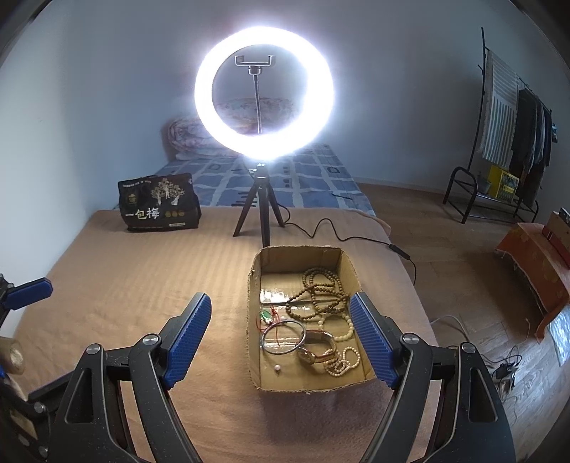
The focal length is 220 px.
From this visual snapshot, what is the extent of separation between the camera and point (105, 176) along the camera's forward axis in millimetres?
638

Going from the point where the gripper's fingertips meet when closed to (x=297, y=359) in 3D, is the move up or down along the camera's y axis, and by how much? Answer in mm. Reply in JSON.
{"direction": "down", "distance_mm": 145}

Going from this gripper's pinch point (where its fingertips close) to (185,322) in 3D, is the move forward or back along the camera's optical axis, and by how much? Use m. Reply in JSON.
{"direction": "back", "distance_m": 0.046}

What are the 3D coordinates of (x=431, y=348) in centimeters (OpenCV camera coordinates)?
(6.2, 4.6, 6.5)

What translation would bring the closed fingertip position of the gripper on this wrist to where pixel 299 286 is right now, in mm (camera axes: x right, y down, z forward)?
(35, 57, 280)

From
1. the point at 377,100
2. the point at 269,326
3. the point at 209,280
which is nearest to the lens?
the point at 269,326

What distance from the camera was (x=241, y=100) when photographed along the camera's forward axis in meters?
1.012

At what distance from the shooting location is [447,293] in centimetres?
76.9

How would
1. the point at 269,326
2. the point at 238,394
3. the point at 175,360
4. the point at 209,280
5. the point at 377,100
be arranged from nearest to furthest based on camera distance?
the point at 175,360 → the point at 238,394 → the point at 269,326 → the point at 209,280 → the point at 377,100

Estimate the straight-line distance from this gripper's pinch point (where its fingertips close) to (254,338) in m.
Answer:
0.199

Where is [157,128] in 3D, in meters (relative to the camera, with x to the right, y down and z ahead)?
(-0.674, -0.595, 0.955)

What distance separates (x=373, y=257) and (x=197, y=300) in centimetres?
47.5

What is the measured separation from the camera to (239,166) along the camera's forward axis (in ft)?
3.323

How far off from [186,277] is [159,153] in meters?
0.946

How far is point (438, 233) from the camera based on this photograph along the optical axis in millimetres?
1151

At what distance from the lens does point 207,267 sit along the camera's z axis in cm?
45.2

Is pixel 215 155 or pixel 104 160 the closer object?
pixel 104 160

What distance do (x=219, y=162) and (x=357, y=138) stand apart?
3.601 feet

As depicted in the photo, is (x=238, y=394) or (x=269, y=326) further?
(x=269, y=326)

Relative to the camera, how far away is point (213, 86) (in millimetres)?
330

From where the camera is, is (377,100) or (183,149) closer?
(183,149)

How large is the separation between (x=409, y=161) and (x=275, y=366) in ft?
6.269

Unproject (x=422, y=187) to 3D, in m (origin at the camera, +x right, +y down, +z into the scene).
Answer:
(1.322, -0.455, 1.696)

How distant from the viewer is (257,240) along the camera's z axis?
1.762ft

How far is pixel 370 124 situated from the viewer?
1450mm

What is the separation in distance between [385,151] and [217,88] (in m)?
1.632

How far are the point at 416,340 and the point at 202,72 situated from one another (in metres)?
0.472
